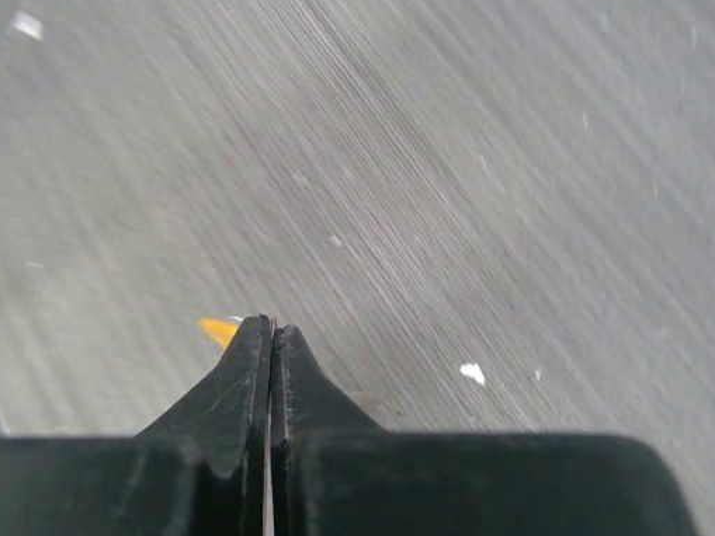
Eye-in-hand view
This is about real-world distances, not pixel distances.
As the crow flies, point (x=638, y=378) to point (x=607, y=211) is 7.5 cm.
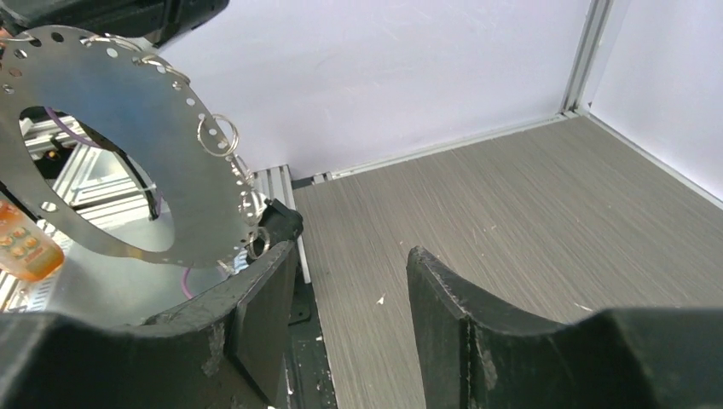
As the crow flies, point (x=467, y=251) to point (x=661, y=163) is 45.6 cm.
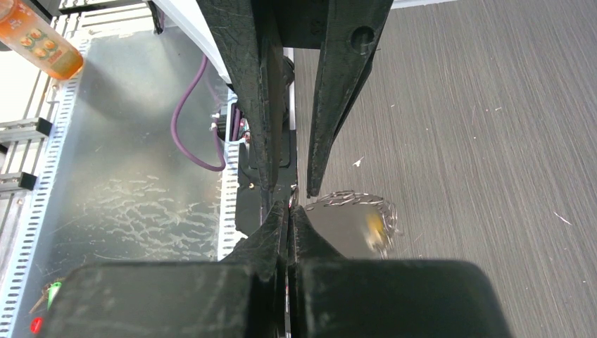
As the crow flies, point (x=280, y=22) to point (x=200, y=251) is 41.7 cm.
